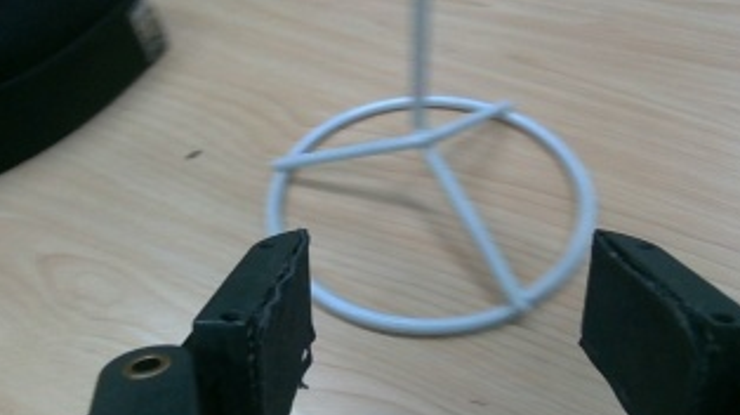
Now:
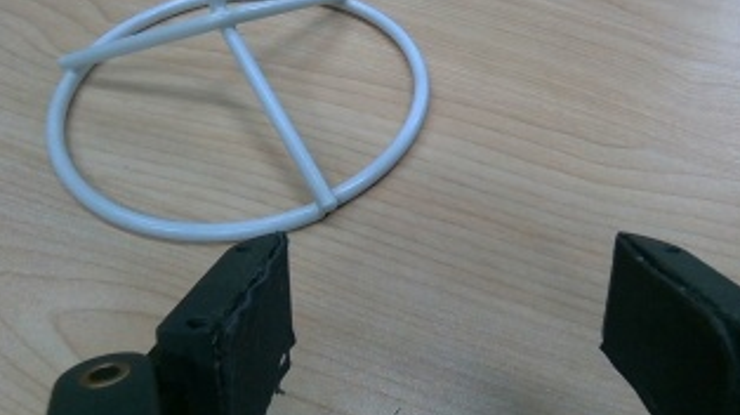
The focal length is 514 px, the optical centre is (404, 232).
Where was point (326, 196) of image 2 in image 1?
[518, 299]
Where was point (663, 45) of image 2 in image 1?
out of view
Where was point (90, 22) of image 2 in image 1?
[286, 126]
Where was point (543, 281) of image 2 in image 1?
hidden
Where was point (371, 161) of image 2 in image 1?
[547, 266]
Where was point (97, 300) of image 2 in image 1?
[329, 382]
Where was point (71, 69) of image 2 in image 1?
[281, 170]
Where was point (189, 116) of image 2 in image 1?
[382, 216]
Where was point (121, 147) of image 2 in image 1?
[328, 242]
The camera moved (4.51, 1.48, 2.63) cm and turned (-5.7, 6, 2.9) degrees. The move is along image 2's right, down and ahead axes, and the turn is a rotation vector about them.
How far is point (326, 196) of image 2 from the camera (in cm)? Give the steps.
Same point in image 1: (518, 299)
Lens distortion: small
With the camera's turn undone = (518, 299) rotated by (5.7, -6, -2.9) degrees = (464, 242)
Disparity in x = 464 - 326 = 138 px
Pixels from centre = 464 - 404 = 60 px
Depth = (focal length * move right - pixels from centre * move ahead) / disparity = (514 * 4.51 - 60 * 2.63) / 138 = (2318.14 - 157.8) / 138 = 2160.34 / 138 = 15.7 cm
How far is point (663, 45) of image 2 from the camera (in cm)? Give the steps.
Same point in image 1: out of view, so can't triangulate
Estimated depth ~ 21.5 cm
